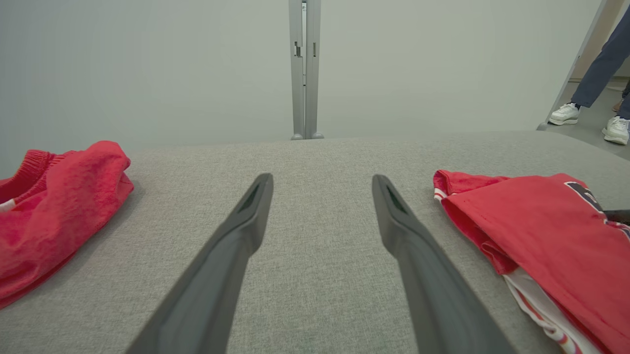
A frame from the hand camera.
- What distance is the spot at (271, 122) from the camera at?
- 732 millimeters
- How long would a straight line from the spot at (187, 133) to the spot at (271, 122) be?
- 248 millimeters
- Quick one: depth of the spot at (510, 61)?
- 767 millimeters
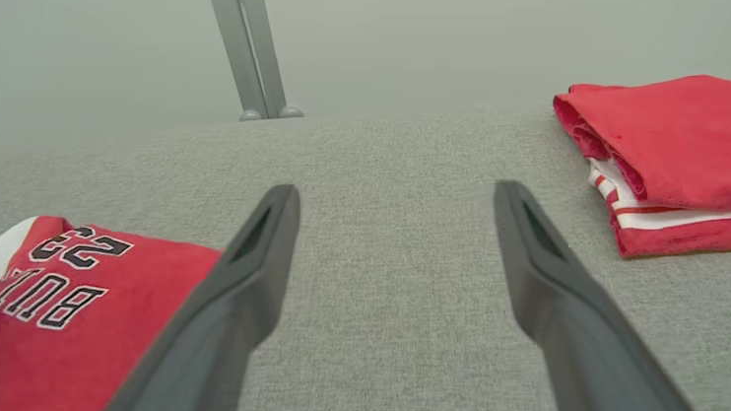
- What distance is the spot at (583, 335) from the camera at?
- 72 millimeters
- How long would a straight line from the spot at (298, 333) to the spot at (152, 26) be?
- 660 millimeters
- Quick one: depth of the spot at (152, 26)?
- 729 millimeters
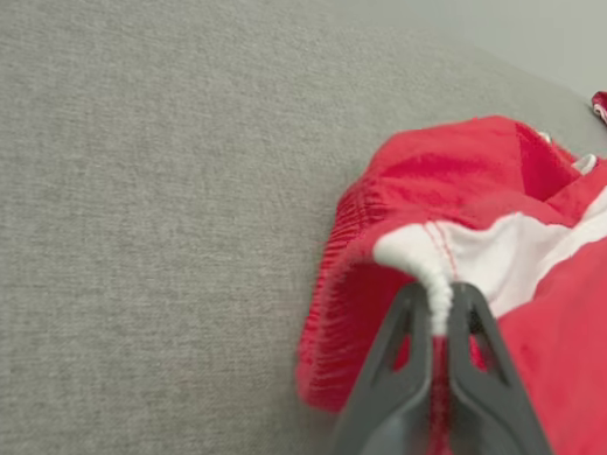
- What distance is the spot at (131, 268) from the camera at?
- 176 millimeters
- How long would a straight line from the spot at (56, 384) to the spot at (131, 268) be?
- 40 millimeters
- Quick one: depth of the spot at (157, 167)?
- 205 millimeters
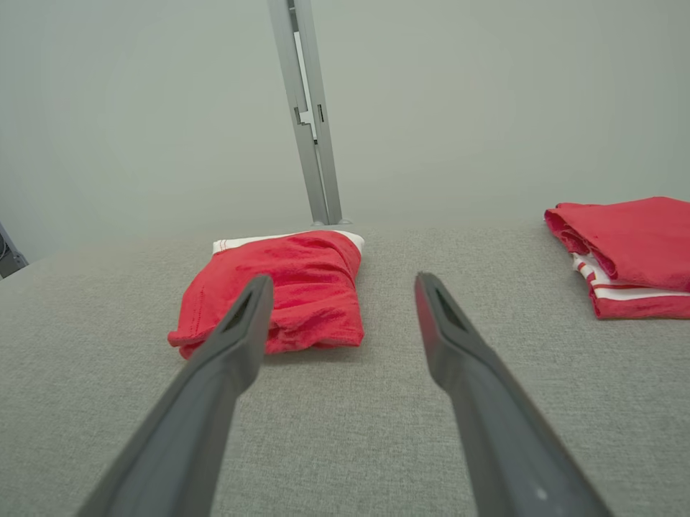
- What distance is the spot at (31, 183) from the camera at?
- 940 millimeters
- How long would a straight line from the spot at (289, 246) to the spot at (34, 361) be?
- 275 millimeters
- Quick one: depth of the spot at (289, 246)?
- 324 millimeters
